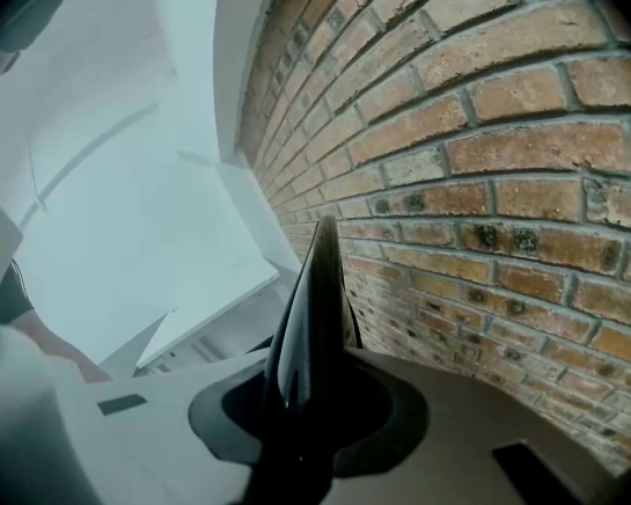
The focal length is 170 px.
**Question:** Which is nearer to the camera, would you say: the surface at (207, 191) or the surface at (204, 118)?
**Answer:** the surface at (204, 118)

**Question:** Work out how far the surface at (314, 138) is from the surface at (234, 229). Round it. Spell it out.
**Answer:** thirty-three inches

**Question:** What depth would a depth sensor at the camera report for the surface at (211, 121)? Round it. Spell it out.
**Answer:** twenty-one inches

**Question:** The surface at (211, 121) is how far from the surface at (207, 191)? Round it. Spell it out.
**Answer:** twenty inches

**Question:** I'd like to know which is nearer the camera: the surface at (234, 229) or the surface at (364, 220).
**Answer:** the surface at (364, 220)

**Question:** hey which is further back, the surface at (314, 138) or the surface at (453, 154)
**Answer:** the surface at (314, 138)

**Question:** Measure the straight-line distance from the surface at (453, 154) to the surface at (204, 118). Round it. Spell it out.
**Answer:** forty inches

